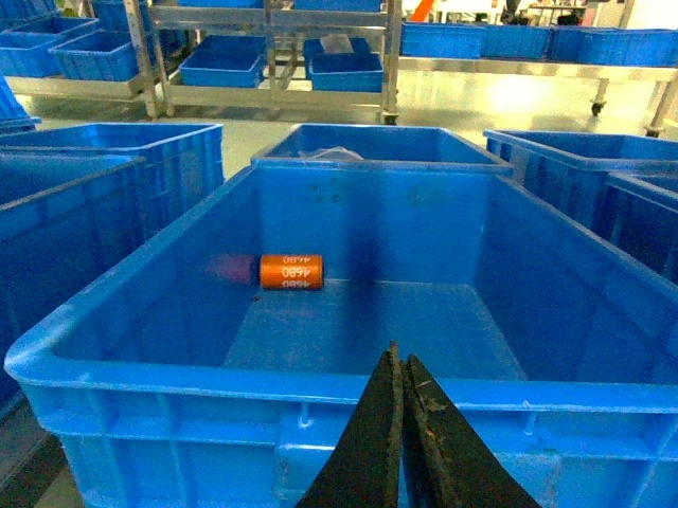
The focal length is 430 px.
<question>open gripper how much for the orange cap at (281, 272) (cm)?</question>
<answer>4.3 centimeters.</answer>
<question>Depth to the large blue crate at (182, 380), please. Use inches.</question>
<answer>5.9 inches.</answer>
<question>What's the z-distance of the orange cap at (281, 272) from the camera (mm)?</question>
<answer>544 millimeters.</answer>
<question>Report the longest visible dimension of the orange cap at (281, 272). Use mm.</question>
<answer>80 millimeters.</answer>
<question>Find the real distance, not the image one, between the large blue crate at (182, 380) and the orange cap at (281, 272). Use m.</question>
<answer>0.395 meters.</answer>
